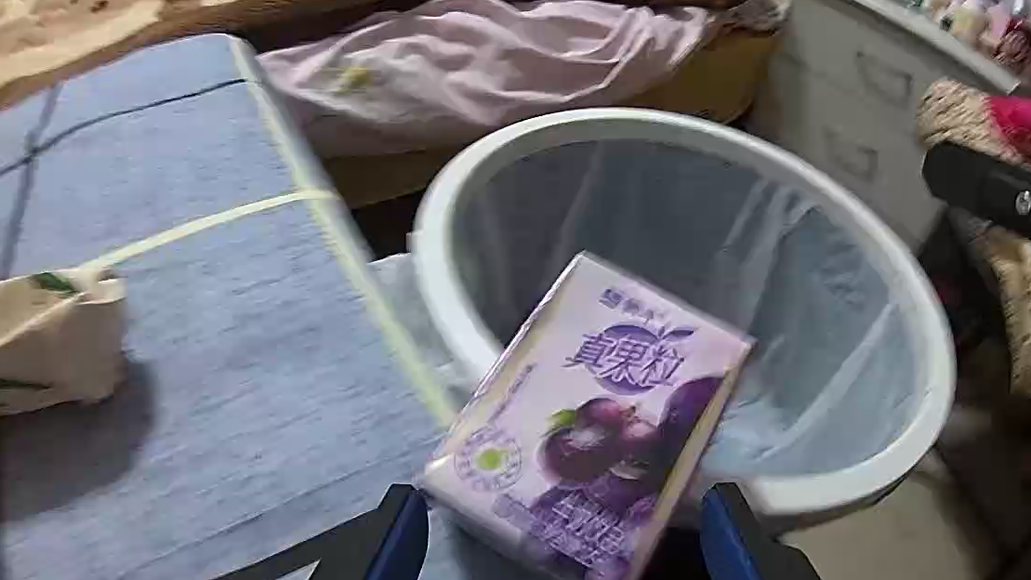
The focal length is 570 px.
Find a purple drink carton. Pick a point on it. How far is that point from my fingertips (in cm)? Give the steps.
Where the fingertips would meet: pixel (567, 495), depth ≈ 13.1 cm
Purple drink carton: pixel (572, 455), depth ≈ 11.9 cm
Forward = object depth - fingertip depth = 11.9 - 13.1 = -1.2 cm
Right of the fingertips ≈ 0.1 cm
Down from the fingertips ≈ -1.2 cm
Straight-line distance = √(forward² + right² + down²) = √((-1.2)² + 0.1² + (-1.2)²) = 1.7 cm
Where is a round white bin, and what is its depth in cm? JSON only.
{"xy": [716, 216], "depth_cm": 33.4}
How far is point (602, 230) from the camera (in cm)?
34.2
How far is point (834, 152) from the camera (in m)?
0.794
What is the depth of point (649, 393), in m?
0.128
